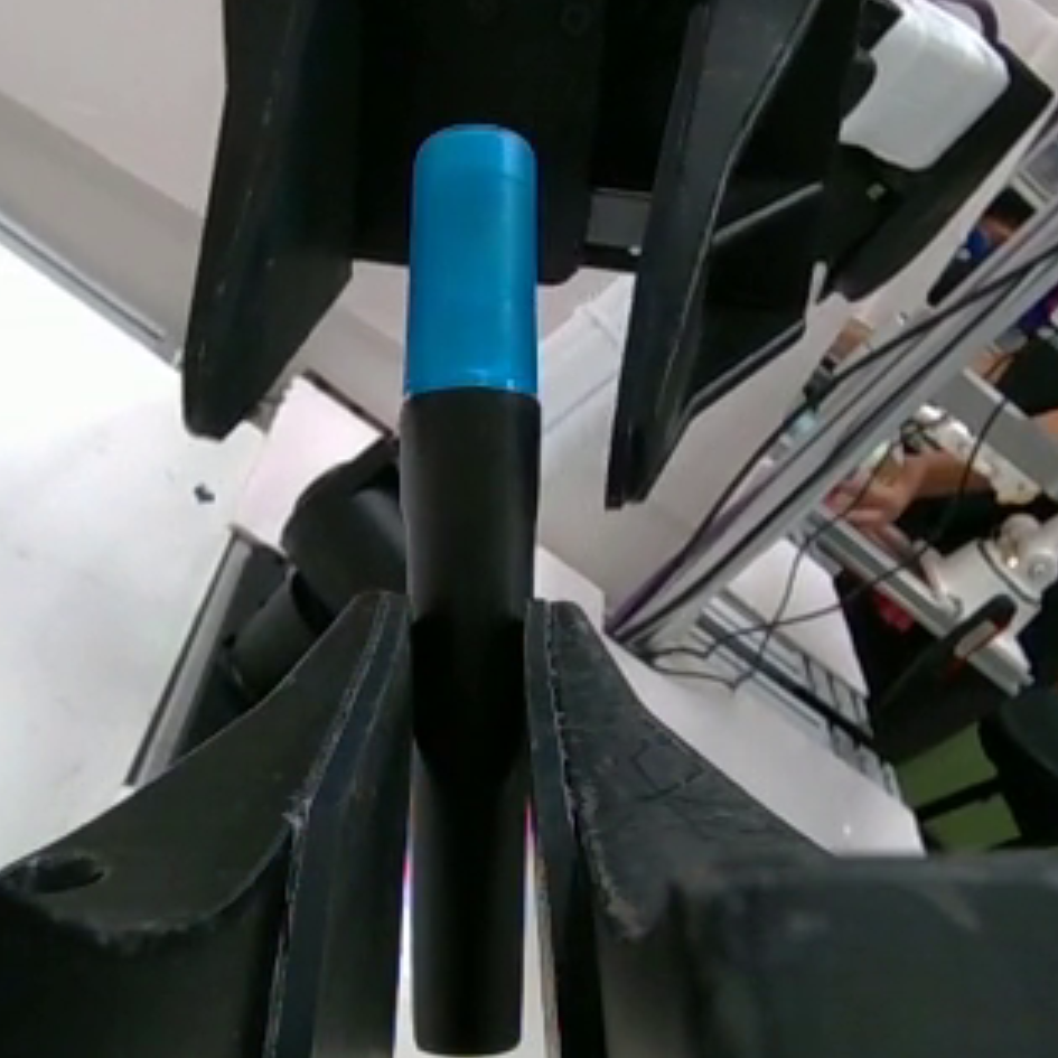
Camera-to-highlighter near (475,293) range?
It's roughly 0.149 meters from the lens.

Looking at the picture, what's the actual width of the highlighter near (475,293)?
Somewhere near 0.013 meters.

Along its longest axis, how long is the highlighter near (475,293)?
0.103 meters, roughly.

